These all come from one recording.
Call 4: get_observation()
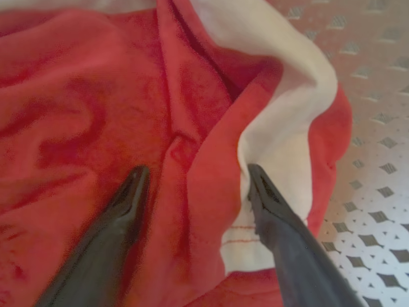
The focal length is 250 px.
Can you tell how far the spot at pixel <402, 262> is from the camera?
0.11 meters.
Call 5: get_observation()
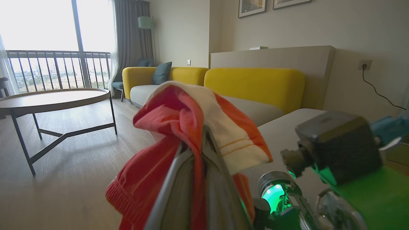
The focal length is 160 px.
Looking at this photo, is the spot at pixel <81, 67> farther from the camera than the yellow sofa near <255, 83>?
Yep.
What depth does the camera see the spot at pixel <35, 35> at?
2.35 meters.
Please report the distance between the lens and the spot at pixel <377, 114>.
1.25 meters.
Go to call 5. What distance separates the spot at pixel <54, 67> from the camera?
2.61 meters.
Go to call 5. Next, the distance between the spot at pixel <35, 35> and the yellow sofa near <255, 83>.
3.43 meters.
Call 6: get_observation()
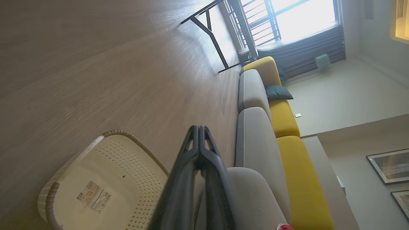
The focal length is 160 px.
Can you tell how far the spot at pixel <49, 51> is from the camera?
0.43 meters.
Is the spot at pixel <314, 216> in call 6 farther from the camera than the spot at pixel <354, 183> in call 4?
Yep.
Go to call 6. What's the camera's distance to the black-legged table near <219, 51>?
1.66 meters.
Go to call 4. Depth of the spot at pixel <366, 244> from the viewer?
0.12 meters.
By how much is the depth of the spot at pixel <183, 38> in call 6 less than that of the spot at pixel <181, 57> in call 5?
1.51 meters.
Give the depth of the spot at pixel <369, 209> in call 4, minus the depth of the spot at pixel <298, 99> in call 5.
-1.26 meters.
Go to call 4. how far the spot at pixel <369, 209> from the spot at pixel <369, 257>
0.02 meters.
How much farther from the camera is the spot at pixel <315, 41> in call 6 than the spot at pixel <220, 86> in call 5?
1.15 meters.
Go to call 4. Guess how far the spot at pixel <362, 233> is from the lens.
0.12 meters.
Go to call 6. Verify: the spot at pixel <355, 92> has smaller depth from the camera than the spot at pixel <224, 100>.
Nope.
